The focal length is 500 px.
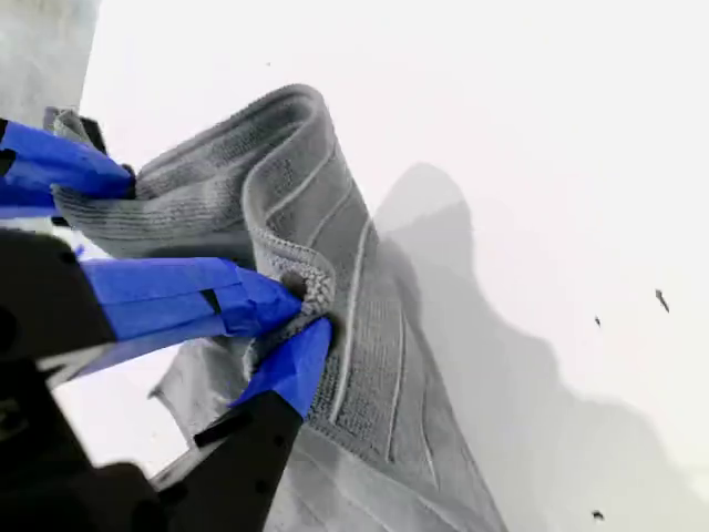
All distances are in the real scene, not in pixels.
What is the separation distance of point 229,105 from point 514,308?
0.23 metres

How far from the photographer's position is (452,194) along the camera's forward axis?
0.23 m

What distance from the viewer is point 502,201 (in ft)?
0.71

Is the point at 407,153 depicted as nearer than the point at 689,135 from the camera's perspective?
No

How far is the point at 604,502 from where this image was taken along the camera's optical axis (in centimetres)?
18.4

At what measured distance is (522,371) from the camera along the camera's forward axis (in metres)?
0.21

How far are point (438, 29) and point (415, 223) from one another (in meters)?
0.09

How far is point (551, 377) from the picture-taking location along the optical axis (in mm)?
199

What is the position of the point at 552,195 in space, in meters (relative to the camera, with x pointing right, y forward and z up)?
(0.078, 0.203, 0.028)

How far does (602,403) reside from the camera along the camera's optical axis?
18.7 centimetres

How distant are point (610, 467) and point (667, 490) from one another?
19 millimetres

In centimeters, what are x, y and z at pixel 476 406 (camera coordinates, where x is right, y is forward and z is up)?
(5.1, 21.8, -6.1)

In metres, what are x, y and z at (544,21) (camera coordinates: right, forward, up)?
(0.077, 0.209, 0.101)

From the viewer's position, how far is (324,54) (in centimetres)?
28.4

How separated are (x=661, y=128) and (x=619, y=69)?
0.094ft

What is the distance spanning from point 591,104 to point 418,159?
0.255 ft

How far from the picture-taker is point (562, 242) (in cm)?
20.0

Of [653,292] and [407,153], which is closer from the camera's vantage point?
[653,292]

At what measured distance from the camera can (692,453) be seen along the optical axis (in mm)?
169

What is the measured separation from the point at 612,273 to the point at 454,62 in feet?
0.39
